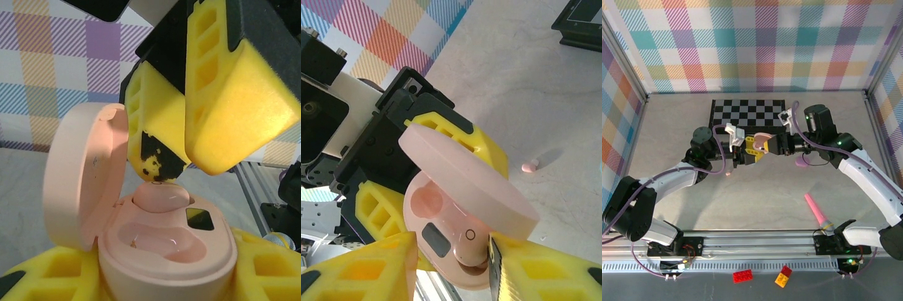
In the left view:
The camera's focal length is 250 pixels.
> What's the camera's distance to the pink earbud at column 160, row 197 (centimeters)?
8.5cm
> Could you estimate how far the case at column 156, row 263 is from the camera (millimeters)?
55mm
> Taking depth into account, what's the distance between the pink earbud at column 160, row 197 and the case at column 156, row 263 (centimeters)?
3.1cm
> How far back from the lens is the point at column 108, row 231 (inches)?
2.7in
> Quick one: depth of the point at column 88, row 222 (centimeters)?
6.8cm
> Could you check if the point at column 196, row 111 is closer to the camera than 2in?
Nope
